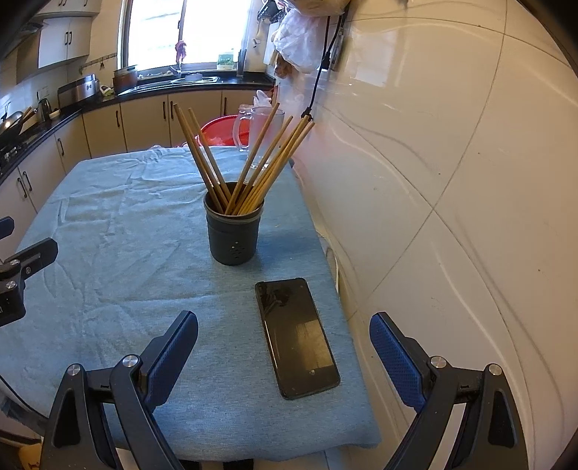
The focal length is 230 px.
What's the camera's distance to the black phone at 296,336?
Along the camera's viewing axis, the black phone at 296,336 is 0.271 metres out.

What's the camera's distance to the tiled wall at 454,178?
Along the camera's viewing axis, the tiled wall at 454,178 is 0.243 metres out.

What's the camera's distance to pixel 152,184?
Along the camera's viewing axis, pixel 152,184 is 0.453 metres out.

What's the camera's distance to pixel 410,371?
Along the camera's viewing axis, pixel 410,371 is 0.065 metres out.

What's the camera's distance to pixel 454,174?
Along the camera's viewing axis, pixel 454,174 is 0.241 metres out.

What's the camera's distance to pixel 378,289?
Along the camera's viewing axis, pixel 378,289 is 0.425 metres out.

